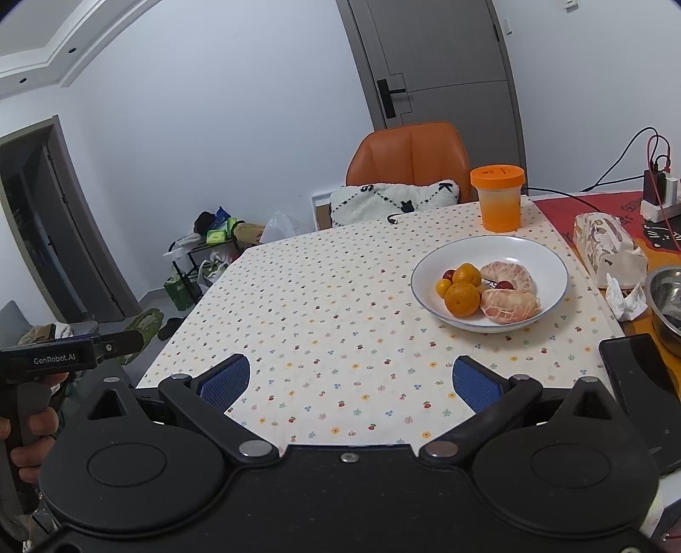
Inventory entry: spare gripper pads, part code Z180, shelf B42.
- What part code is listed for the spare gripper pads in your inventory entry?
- Z180
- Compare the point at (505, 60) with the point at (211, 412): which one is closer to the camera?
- the point at (211, 412)
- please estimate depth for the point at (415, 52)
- 4.7 feet
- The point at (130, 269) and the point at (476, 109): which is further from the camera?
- the point at (130, 269)
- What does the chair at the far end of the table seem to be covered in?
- Leather or imitation leather
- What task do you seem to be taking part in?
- Grippers seem to be set up to pick up or arrange the fruit on the table.
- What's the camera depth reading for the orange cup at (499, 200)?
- 1.6 feet
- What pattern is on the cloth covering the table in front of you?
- Small, scattered colourful motifs
